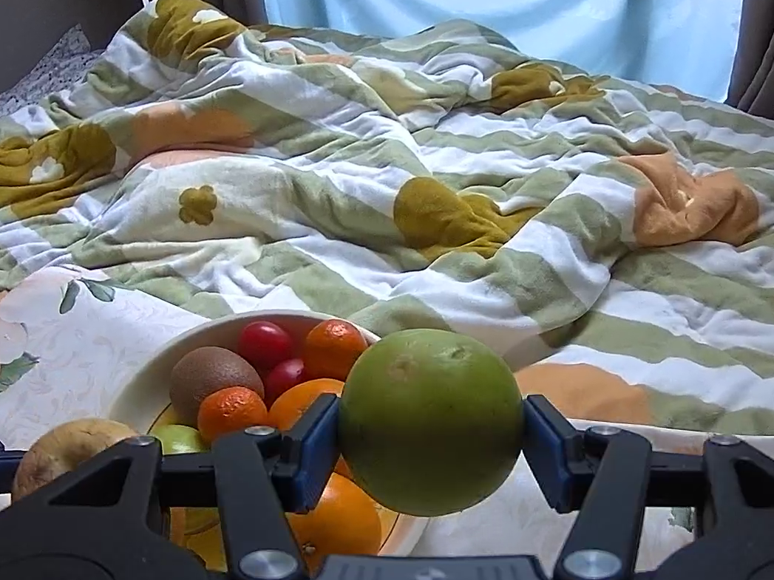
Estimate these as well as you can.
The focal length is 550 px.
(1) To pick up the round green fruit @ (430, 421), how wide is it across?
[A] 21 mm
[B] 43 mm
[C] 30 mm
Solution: B
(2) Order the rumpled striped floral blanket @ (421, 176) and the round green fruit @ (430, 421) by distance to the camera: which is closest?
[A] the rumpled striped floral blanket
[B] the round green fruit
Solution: B
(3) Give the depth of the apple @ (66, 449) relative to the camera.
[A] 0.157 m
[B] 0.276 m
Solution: A
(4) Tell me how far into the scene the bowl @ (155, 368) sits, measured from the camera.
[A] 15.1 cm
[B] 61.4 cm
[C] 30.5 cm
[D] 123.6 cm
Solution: C
